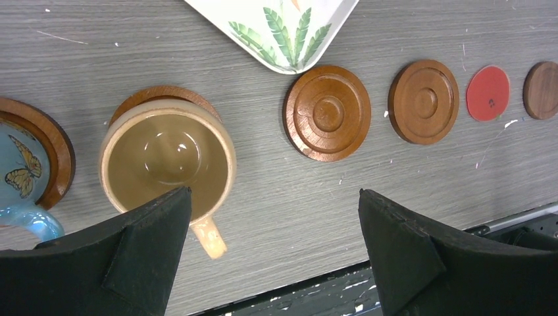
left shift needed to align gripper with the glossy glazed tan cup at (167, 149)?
Yes
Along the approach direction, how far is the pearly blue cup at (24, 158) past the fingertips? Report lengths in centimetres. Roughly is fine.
The axial distance from the jaws to the pearly blue cup at (24, 158) is 5 cm.
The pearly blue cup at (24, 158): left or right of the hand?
With respect to the fingers, the pearly blue cup at (24, 158) is located on the left.
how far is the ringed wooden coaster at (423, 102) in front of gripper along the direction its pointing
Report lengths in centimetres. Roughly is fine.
Counting only the direction the gripper points, the ringed wooden coaster at (423, 102) is ahead of the jaw tips by 21 cm.
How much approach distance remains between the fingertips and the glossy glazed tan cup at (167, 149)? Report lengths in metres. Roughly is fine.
Depth-wise, along the approach, the glossy glazed tan cup at (167, 149) lies in front of the fingers by 0.09 m.
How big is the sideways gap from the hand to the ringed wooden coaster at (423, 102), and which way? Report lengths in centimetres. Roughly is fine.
The left-right offset of the ringed wooden coaster at (423, 102) with respect to the end effector is 19 cm right.
